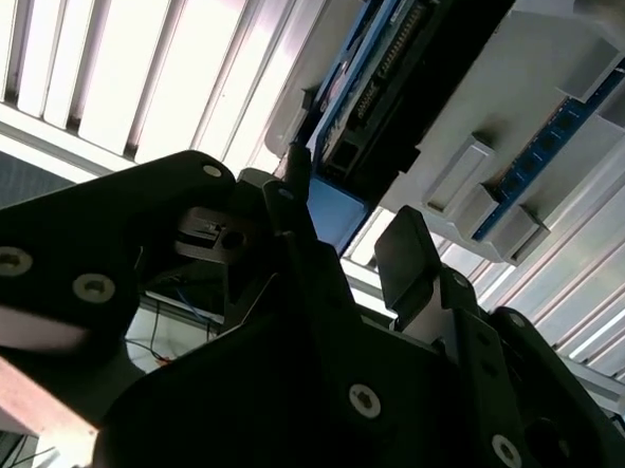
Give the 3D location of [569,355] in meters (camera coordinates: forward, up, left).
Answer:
(0.385, -0.114, -0.240)

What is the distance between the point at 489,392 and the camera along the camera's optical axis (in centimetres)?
7.9

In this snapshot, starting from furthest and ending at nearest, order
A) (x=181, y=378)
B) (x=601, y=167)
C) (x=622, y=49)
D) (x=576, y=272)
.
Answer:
(x=576, y=272), (x=601, y=167), (x=622, y=49), (x=181, y=378)

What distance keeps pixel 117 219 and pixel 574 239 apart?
0.336 meters

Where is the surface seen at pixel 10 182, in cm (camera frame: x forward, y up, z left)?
(124.7, 15.5, 90.0)

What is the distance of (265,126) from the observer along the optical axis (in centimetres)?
27.9

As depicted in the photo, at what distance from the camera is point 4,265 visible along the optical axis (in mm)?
64

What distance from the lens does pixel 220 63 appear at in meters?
0.259

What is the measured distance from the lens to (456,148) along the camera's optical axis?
274mm

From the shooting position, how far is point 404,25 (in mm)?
110

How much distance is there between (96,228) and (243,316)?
39 millimetres

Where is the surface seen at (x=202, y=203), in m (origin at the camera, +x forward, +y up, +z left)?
(0.102, 0.007, 0.026)

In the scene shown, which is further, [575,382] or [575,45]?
[575,45]

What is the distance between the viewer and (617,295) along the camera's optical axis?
346 millimetres

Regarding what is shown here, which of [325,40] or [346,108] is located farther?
[325,40]

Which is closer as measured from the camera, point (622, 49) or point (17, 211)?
point (17, 211)

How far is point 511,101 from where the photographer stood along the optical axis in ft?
0.845

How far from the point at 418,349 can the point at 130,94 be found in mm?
257

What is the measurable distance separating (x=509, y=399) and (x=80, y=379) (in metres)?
0.075

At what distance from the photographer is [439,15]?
0.106 meters

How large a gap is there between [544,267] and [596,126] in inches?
4.67

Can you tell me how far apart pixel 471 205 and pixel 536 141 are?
5.8 centimetres

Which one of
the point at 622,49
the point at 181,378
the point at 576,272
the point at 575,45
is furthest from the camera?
the point at 576,272
